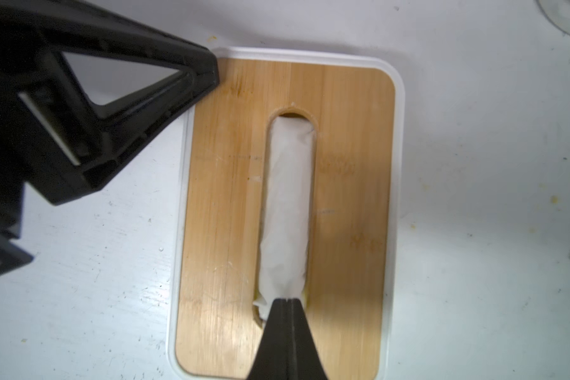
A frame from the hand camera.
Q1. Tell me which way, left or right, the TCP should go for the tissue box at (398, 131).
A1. right

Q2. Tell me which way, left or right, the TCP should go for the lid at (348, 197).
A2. right

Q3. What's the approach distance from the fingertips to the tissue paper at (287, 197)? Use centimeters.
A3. ~4.3 cm

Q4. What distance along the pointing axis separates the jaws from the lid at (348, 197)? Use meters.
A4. ~0.044 m

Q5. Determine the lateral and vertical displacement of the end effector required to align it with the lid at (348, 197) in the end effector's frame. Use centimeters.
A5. right by 3.6 cm, then up by 2.9 cm

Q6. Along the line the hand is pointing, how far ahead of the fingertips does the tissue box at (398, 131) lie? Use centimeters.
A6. ~6.1 cm

